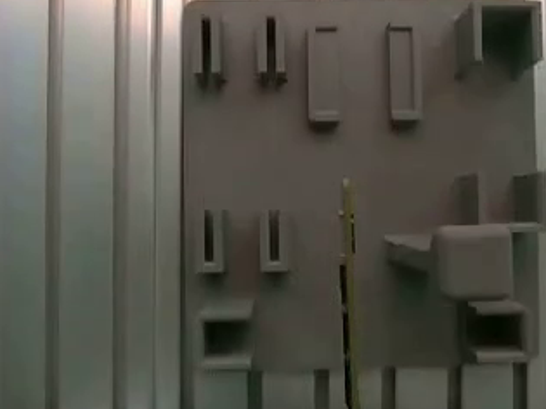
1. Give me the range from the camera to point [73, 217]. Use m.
The depth is 0.411m.
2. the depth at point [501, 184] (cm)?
Roughly 39.9cm.
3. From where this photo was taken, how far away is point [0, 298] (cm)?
Its depth is about 41.0cm.
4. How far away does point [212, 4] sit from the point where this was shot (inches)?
It's 16.0in away.
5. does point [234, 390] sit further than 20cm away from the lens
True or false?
True.
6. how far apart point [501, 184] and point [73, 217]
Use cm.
Looks like 25.3cm.
